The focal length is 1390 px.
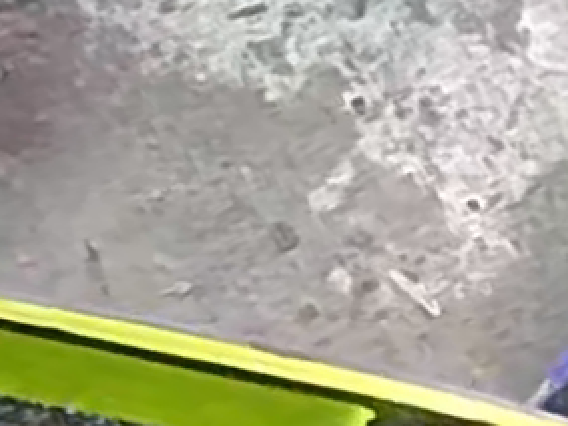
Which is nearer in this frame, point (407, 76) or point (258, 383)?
point (258, 383)

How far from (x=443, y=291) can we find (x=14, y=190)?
15.78 inches

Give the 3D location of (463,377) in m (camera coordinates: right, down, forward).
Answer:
(0.156, 0.143, 1.227)

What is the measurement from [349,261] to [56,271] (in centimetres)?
26.1

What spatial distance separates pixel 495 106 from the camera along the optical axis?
133.1cm

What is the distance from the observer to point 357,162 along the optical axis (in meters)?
1.30

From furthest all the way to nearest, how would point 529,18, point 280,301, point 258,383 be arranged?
1. point 529,18
2. point 280,301
3. point 258,383

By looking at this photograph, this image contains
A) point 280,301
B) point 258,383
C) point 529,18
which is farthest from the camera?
point 529,18

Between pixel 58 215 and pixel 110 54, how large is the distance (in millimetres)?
174

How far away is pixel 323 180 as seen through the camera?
1.28 m

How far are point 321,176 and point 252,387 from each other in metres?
0.92

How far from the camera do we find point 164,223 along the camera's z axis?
125.4 cm

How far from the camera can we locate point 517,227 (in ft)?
4.21

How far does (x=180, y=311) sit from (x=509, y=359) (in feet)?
0.95

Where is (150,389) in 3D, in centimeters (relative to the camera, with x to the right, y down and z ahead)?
(-3.6, 4.7, 37.1)

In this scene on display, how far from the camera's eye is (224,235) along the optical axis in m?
1.25

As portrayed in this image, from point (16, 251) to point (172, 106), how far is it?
0.20 meters

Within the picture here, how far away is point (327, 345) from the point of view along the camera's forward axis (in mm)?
1218

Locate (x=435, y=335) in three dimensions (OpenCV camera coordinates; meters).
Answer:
(0.132, 0.107, 1.232)

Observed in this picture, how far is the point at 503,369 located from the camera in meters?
1.22

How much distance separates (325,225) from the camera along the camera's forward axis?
1.26m

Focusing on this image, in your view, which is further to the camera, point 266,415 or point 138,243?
point 138,243
